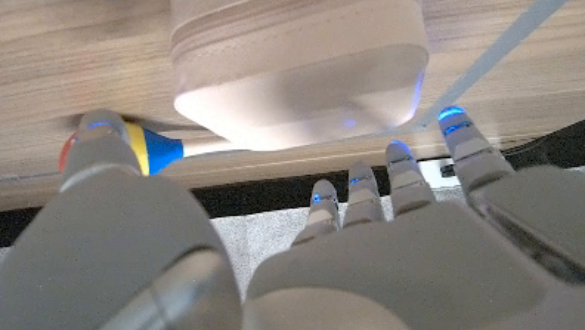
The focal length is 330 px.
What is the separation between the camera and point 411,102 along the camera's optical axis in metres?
0.15

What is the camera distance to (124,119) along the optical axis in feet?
0.85

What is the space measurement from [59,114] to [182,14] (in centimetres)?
17.7

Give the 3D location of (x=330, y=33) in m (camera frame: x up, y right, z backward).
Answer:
(0.041, 0.012, -0.109)

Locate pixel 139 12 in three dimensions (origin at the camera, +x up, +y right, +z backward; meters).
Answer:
(0.064, -0.070, -0.141)

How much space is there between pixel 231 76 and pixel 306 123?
4.7 cm

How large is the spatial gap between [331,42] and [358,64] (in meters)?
0.01

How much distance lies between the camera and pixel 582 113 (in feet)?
1.30

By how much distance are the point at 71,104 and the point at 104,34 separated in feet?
0.32

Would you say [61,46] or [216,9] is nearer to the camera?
[216,9]

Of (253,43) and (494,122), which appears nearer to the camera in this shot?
(253,43)

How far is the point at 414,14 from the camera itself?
0.11m

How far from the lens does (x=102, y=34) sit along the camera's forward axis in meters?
0.15

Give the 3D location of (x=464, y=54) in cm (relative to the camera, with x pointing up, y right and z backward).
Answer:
(6.7, 11.2, -22.0)

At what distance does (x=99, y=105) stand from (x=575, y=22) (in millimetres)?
312

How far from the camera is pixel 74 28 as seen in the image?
146 mm

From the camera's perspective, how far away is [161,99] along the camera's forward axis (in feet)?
0.77

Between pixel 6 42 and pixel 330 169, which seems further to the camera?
pixel 330 169

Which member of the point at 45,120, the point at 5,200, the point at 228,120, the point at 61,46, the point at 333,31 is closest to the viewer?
the point at 333,31

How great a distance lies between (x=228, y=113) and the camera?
5.19 inches

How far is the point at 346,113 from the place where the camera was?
145mm

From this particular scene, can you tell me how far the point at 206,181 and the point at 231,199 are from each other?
0.08 metres

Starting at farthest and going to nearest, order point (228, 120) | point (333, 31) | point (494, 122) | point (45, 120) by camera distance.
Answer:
point (494, 122)
point (45, 120)
point (228, 120)
point (333, 31)
